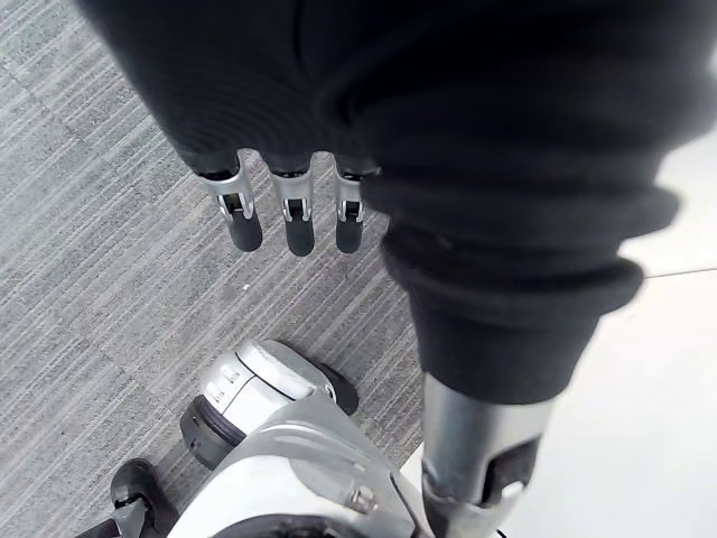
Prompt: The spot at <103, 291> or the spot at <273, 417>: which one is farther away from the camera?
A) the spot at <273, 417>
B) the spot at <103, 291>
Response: B

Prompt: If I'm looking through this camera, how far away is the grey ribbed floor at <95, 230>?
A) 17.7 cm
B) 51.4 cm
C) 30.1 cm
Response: B

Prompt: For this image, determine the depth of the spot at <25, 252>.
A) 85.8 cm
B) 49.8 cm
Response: B

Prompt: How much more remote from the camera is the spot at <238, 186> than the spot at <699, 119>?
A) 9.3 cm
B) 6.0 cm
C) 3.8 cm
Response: A

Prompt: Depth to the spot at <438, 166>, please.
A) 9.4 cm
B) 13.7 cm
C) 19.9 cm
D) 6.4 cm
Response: D

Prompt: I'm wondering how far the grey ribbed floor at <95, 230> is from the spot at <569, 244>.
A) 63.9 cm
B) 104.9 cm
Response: A

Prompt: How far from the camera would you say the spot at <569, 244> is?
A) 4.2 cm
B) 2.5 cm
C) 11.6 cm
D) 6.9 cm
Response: D

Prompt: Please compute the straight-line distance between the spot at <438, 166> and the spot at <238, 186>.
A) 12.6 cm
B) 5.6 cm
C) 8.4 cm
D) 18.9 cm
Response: A

